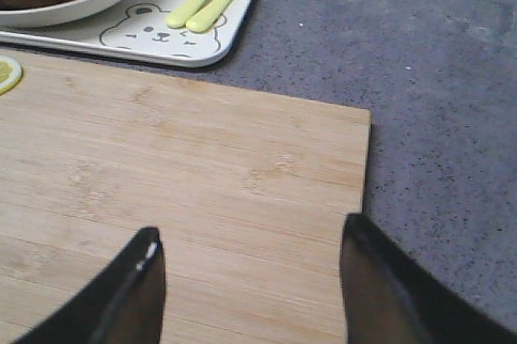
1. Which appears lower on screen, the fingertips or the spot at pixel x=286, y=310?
the spot at pixel x=286, y=310
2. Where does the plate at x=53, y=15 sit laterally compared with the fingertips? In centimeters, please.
left 17.8 cm
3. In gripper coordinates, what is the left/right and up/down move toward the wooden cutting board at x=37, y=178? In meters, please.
left 0.136 m and down 0.083 m
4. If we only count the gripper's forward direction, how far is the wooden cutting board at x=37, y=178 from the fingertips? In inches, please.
7.8 in
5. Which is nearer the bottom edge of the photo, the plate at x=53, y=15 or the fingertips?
the fingertips
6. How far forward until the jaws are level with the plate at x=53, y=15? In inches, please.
14.8 in
